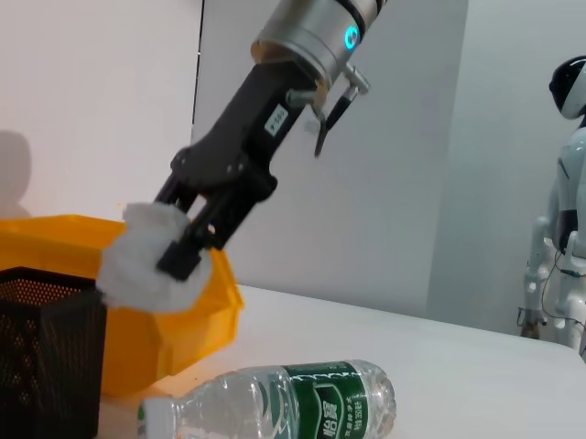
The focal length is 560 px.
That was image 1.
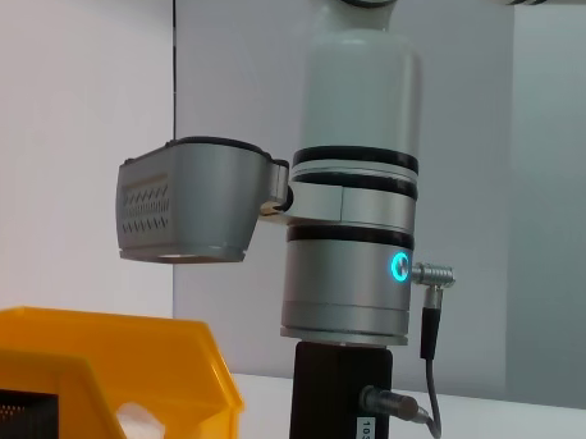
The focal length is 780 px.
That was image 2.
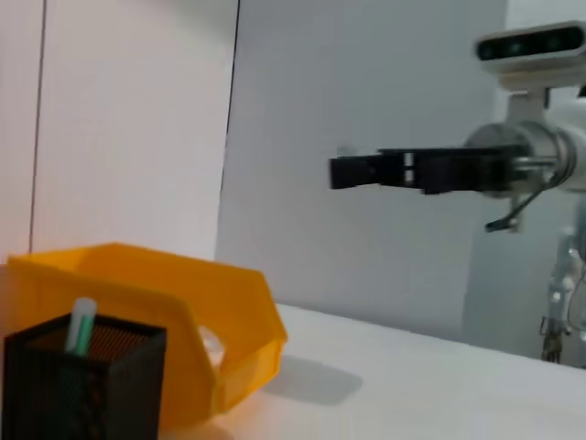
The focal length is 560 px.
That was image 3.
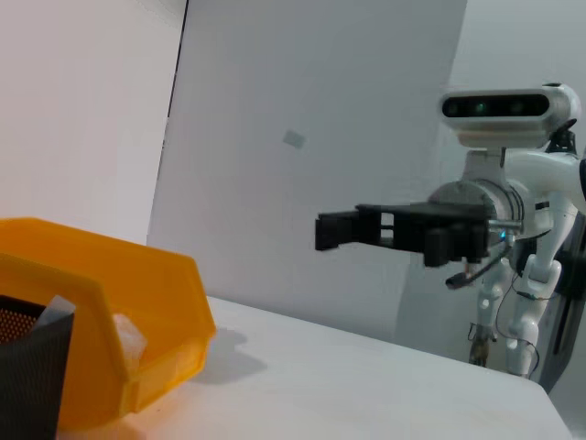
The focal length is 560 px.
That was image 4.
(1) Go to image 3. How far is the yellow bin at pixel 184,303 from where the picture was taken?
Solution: 41.9 cm
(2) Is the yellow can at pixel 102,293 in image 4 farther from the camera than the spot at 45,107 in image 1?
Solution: no
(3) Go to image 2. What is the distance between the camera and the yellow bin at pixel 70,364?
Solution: 47.0 cm
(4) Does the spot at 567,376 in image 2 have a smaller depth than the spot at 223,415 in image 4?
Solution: no
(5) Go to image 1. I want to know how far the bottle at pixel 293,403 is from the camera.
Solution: 36.4 cm
